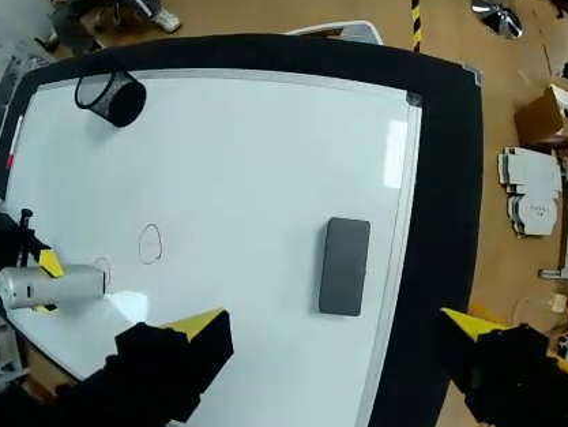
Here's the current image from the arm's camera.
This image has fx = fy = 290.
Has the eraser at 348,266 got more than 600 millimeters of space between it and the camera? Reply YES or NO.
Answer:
NO.
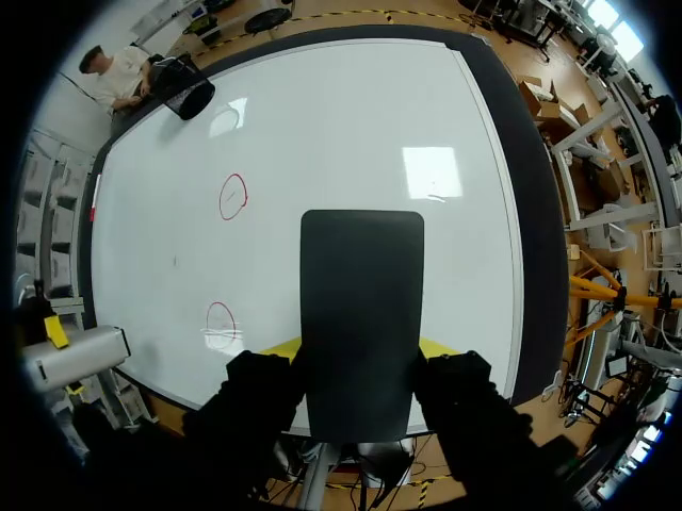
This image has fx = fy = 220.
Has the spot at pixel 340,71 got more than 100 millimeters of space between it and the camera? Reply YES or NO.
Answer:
YES.
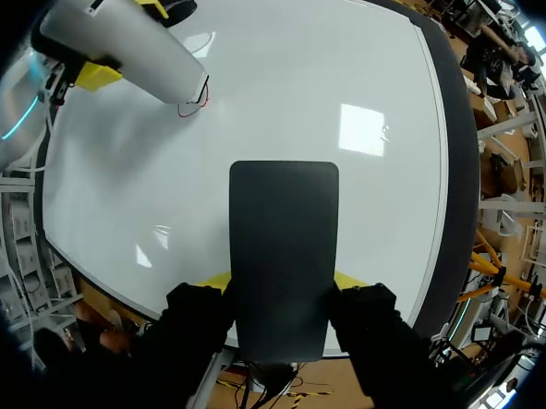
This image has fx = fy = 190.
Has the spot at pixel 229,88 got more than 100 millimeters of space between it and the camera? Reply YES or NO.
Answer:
YES.
